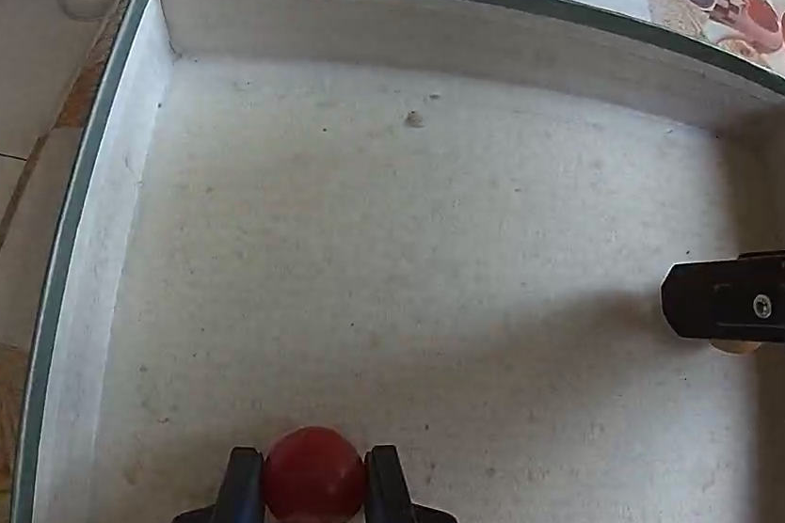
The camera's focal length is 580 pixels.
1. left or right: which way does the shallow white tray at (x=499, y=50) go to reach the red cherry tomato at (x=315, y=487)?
left
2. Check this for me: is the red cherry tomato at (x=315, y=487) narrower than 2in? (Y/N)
Y
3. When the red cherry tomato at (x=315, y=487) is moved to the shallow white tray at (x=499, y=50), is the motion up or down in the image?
up
